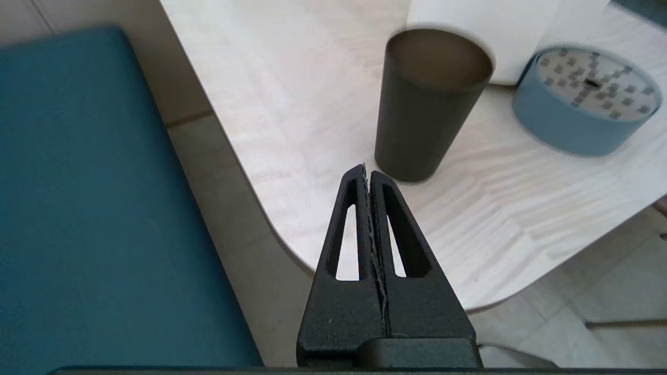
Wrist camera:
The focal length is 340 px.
Check whether the spot at pixel [552, 29] lies at a greater depth than the matte black cup at pixel [430, 102].
Yes
Find the distance between the spot at pixel [100, 214] and the camera. Use a full sentence.
The distance between the lens and the spot at pixel [100, 214] is 0.644 m.
distance camera the spot at pixel [625, 121]
Use a full sentence.
From the lens, the spot at pixel [625, 121] is about 0.318 m away.
Next, the distance between the matte black cup at pixel [430, 102] and the spot at pixel [561, 82]. Use a full sentence.
The matte black cup at pixel [430, 102] and the spot at pixel [561, 82] sit about 0.212 m from each other.
How far back from the lens is the spot at pixel [561, 82]? Use a full sentence.
Looking through the camera, the spot at pixel [561, 82] is about 0.352 m away.
Can you tell me whether the spot at pixel [122, 135] or the spot at pixel [529, 183] is closer to the camera? Use a full sentence.
Of the spot at pixel [122, 135] and the spot at pixel [529, 183], the lower depth value goes to the spot at pixel [529, 183].
